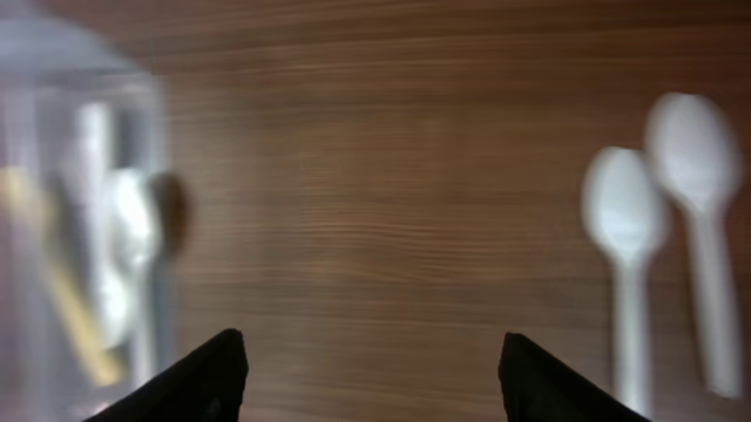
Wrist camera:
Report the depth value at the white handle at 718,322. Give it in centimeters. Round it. 21
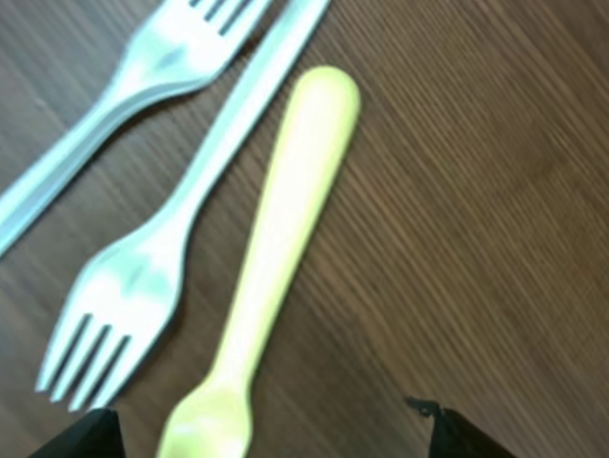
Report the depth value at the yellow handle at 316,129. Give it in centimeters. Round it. 17
